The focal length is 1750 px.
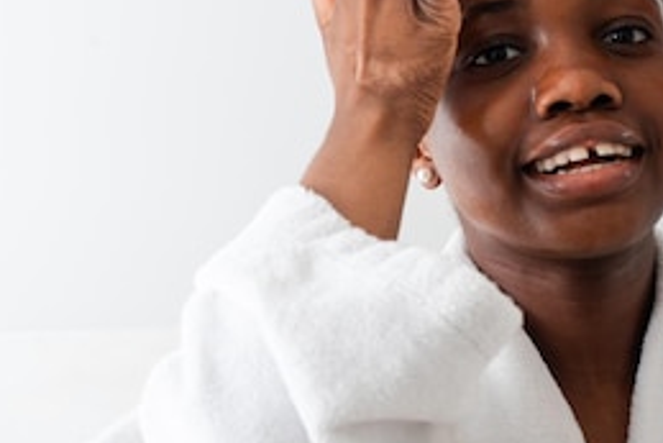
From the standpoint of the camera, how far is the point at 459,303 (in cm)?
84

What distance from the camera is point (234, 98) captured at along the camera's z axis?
1833 mm

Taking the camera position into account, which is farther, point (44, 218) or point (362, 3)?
point (44, 218)

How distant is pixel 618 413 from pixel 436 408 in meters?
0.24

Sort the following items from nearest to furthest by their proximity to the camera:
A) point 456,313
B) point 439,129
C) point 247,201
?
point 456,313 → point 439,129 → point 247,201

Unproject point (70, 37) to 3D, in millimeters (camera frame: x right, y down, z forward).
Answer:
(-271, -192, 1834)

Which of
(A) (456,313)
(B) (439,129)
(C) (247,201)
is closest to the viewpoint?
(A) (456,313)

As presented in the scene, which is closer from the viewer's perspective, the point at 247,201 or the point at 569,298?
the point at 569,298

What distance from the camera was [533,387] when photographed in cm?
101

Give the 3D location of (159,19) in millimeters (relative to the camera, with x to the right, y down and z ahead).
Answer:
(-178, -211, 1836)

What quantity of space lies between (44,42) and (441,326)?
1084 millimetres

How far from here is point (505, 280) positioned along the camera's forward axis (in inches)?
41.3

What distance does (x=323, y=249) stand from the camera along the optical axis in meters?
0.87

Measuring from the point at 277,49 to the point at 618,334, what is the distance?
0.84 metres

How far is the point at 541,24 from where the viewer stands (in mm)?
985

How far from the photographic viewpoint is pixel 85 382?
1.86 metres

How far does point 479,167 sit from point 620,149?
0.09 m

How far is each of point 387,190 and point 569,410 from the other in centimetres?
19

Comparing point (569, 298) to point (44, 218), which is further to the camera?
point (44, 218)

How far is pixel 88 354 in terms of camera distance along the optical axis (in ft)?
6.09

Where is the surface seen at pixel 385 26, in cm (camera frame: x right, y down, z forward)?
(3, -11, 95)

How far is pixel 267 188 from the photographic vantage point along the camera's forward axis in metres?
1.84

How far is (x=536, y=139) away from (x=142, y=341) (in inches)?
37.8
